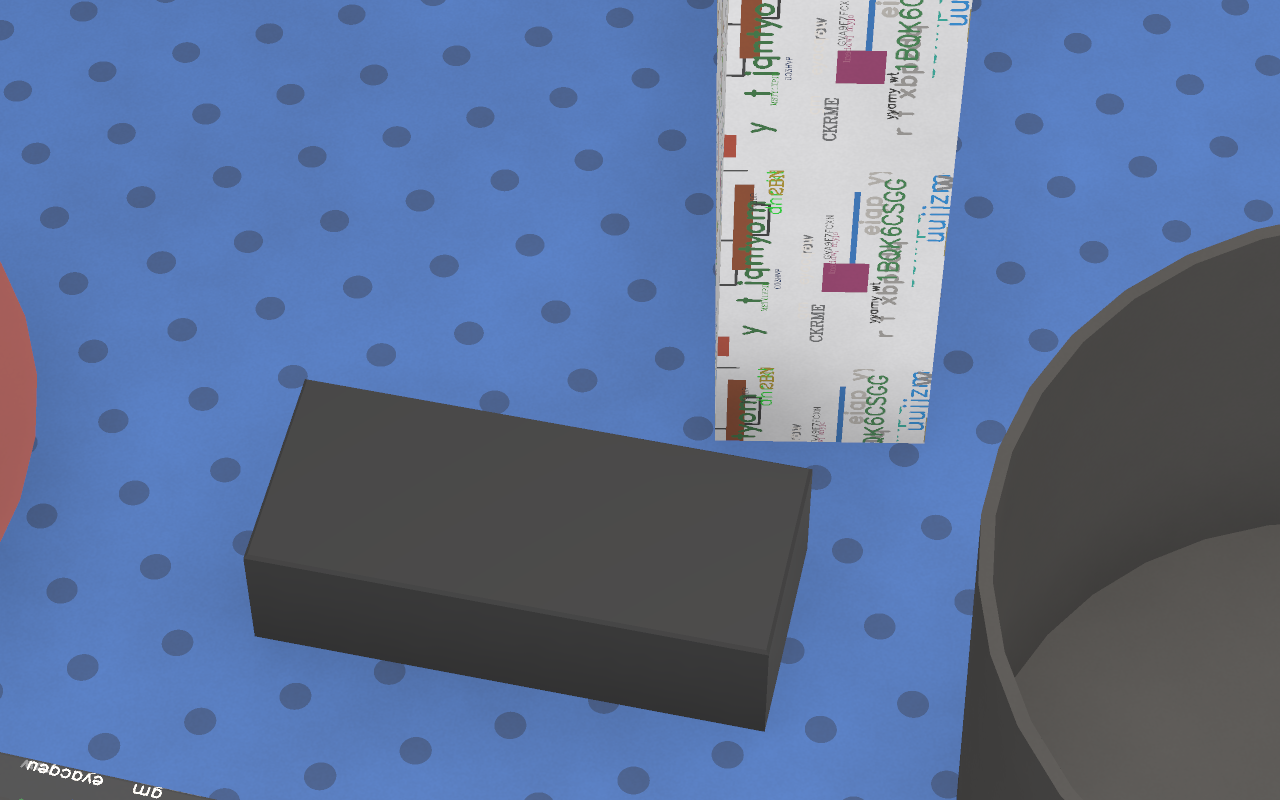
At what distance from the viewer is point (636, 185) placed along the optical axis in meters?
0.966

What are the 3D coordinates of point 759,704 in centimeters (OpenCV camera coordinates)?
(2.8, 7.1, 85.6)

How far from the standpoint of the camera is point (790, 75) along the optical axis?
807mm

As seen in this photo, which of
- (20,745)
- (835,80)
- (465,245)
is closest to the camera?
(835,80)

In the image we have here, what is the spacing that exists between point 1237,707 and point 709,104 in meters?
0.227

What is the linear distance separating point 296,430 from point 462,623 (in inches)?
2.49

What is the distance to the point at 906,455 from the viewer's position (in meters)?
0.914

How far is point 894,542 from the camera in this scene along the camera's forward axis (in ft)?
2.947

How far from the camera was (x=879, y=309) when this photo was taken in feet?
2.863

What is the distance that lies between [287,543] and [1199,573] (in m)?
0.219

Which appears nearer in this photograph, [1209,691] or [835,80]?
[835,80]

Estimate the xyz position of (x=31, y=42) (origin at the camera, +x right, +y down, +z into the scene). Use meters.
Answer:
(-0.164, -0.097, 0.996)

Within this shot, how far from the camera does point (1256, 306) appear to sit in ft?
2.709

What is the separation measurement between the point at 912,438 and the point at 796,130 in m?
0.120

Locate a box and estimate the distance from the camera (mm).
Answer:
(530, 553), 854 mm

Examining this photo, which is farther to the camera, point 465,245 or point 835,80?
point 465,245

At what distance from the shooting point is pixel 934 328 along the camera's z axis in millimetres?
878

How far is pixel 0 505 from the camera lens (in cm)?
88.2
